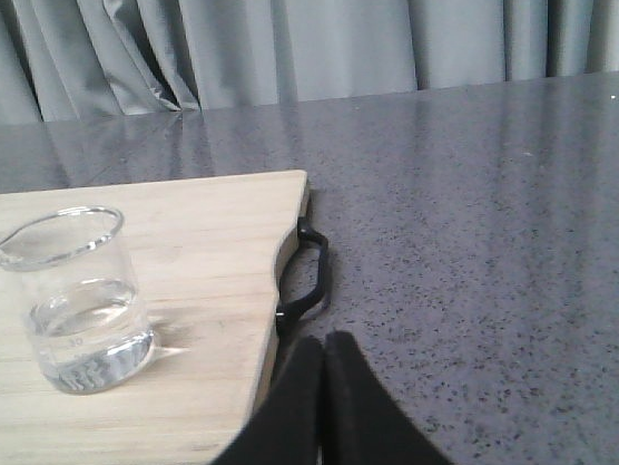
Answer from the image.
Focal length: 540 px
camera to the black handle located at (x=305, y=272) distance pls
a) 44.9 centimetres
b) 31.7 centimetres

b

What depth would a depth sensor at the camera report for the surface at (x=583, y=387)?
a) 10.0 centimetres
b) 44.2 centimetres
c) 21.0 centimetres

c

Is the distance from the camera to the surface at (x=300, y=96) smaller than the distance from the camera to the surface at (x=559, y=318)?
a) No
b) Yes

a

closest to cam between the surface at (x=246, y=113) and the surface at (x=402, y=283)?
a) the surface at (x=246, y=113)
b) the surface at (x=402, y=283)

b

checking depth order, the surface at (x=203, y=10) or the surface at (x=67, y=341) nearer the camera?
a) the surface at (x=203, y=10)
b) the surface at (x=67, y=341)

b

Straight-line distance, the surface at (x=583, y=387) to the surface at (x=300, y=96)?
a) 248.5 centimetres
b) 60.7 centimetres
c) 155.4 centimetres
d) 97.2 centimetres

b

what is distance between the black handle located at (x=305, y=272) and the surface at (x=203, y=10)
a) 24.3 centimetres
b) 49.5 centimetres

b

